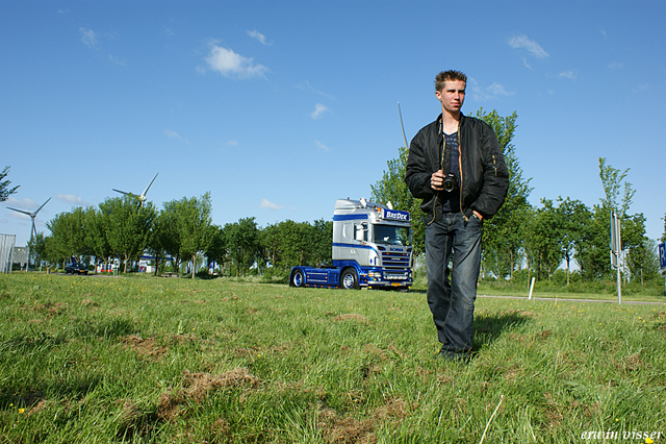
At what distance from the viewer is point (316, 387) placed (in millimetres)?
2209

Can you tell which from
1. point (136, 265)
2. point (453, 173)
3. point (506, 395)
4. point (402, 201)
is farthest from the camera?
point (136, 265)

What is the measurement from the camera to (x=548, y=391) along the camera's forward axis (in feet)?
7.29

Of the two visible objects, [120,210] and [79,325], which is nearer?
[79,325]

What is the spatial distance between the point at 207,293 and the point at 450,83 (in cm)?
697

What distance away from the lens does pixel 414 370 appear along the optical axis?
2561 mm

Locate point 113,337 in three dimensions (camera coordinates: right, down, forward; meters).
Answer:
(-1.86, 0.97, 3.33)

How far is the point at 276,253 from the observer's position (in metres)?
66.6

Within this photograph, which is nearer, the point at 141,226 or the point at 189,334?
the point at 189,334

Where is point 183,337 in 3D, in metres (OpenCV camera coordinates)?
(-1.27, 0.98, 3.34)

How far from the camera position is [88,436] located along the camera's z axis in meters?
1.61

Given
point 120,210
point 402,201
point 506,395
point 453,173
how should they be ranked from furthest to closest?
point 120,210 > point 402,201 > point 453,173 > point 506,395

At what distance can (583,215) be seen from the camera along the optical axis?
138 feet

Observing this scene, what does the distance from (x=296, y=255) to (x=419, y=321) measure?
5404 centimetres

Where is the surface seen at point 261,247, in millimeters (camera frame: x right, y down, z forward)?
(-12567, 4495, 69312)

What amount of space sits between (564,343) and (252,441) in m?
2.86

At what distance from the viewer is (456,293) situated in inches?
124

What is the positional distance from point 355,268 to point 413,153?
13.8 meters

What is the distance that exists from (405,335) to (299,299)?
440cm

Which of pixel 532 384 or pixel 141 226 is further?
pixel 141 226

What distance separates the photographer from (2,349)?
265 cm

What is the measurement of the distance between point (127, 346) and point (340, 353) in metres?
1.62

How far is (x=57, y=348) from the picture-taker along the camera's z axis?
284cm
